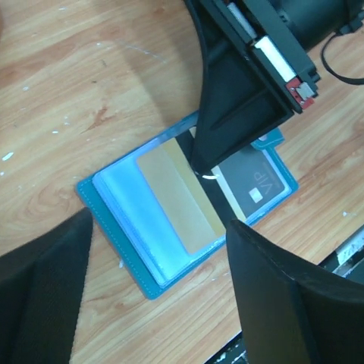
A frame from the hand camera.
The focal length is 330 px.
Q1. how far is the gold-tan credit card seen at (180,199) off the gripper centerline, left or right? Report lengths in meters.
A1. It's 0.013 m right.

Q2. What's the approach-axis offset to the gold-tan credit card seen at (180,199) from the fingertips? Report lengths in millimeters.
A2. 71 mm.

